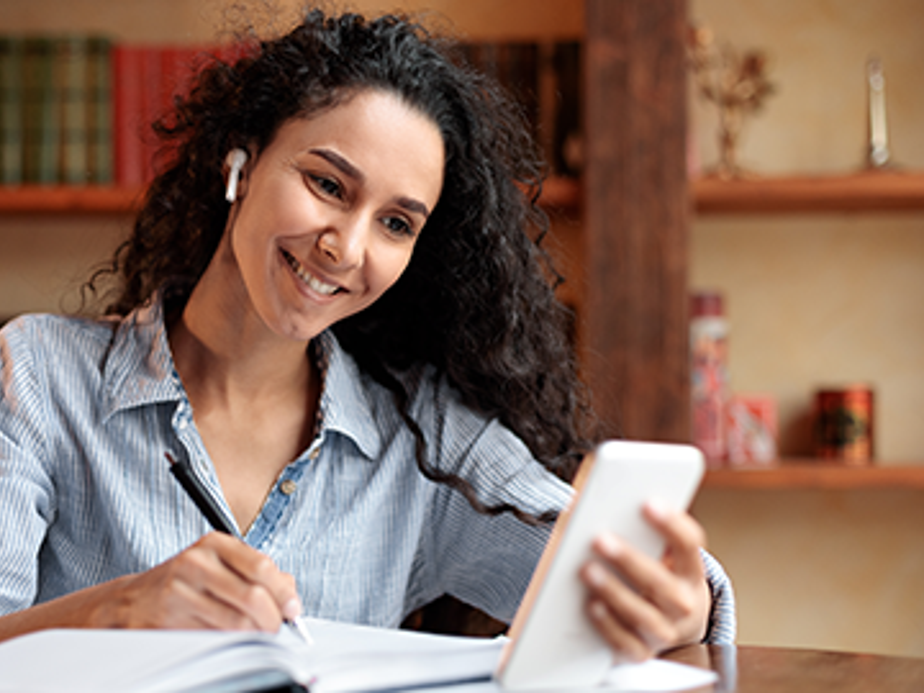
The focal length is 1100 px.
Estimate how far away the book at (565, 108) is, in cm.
206.6
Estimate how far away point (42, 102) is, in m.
2.070
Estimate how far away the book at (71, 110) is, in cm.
207.0
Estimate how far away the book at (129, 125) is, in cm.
208.2
